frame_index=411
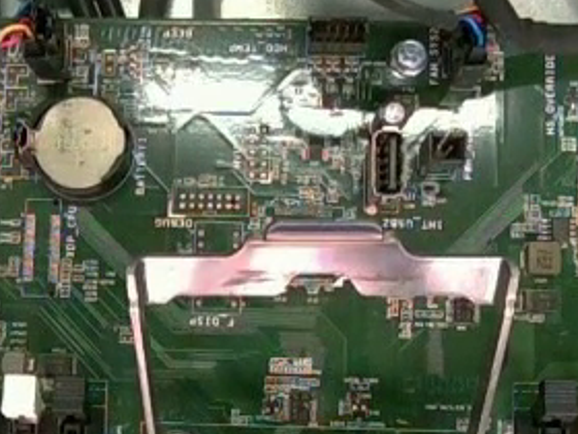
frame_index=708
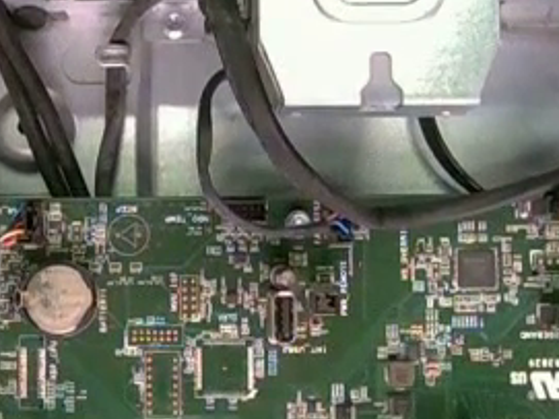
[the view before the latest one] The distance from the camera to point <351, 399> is 6.8 in.
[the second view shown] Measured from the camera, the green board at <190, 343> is 9.4 in away.
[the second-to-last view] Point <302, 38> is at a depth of 7.4 in.
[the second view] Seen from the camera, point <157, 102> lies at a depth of 10.2 in.
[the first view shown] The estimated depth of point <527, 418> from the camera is 6.7 in.
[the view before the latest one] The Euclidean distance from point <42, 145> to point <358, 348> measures 3.2 in.
